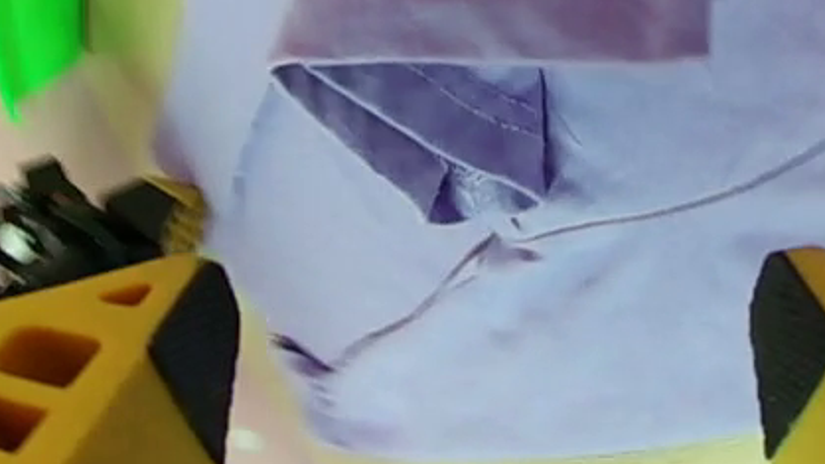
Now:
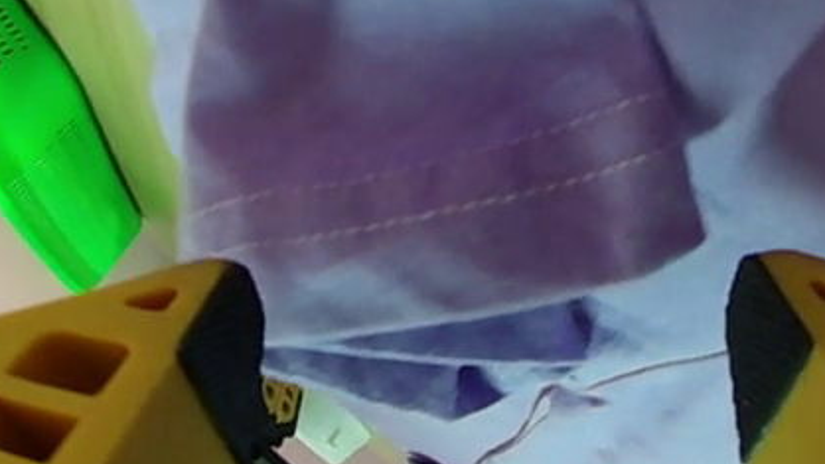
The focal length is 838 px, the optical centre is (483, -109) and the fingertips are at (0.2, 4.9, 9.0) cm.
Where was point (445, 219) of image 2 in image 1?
out of view
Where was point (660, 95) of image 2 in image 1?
out of view
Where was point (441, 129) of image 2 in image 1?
out of view
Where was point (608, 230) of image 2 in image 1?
[649, 26]
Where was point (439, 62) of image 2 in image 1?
out of view
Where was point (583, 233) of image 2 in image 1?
[631, 24]
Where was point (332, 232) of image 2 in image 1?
out of view
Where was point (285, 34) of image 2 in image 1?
out of view
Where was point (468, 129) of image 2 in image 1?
out of view
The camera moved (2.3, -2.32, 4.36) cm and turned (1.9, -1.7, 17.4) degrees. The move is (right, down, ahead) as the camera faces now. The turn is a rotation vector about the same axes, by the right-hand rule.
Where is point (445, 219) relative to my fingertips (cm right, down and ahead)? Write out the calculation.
Same point in image 1: out of view, so can't triangulate
Depth by eye ≈ 9.8 cm
Right of the camera ≈ -0.5 cm
Down from the camera ≈ 4.0 cm
From the fingertips = (right, down, depth) - fingertips = (-0.5, 4.0, 9.8) - (0.2, 4.9, 9.0) = (-0.7, -0.9, 0.8) cm
Would closing now pinch that exact spot? maybe
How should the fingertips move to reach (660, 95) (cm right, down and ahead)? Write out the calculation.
Same point in image 1: out of view, so can't triangulate
Depth by eye ≈ 9.7 cm
Right of the camera = (x - centre x) · depth / focal length = (660 - 483) · 9.7 / 838 = 2.0 cm
Down from the camera = (y - centre y) · depth / focal length = (95 - (-109)) · 9.7 / 838 = 2.4 cm
From the fingertips = (right, down, depth) - fingertips = (2.0, 2.4, 9.7) - (0.2, 4.9, 9.0) = (1.8, -2.5, 0.7) cm
Would closing now pinch that exact spot? no
